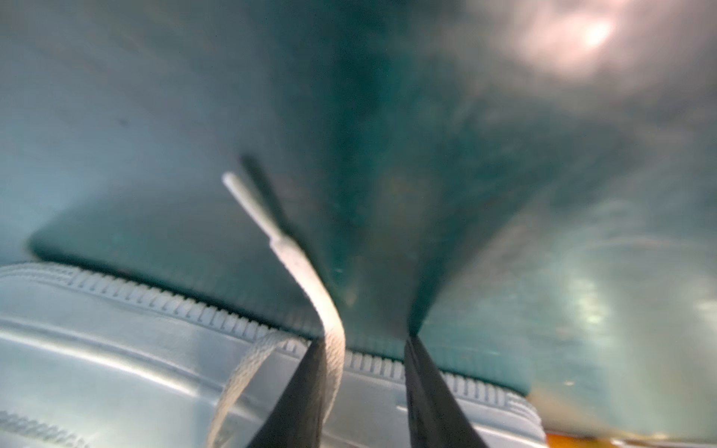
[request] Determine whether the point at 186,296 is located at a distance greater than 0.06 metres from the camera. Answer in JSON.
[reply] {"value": true}
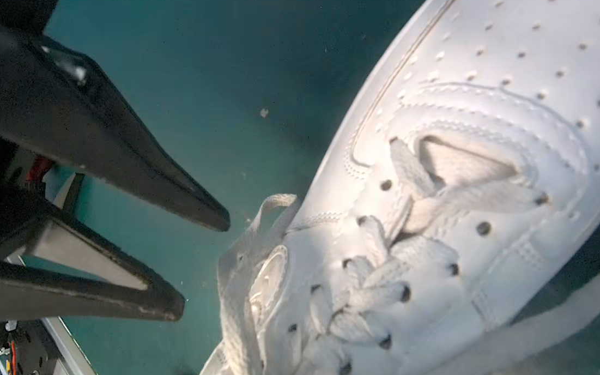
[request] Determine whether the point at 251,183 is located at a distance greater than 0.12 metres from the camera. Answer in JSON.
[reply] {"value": true}
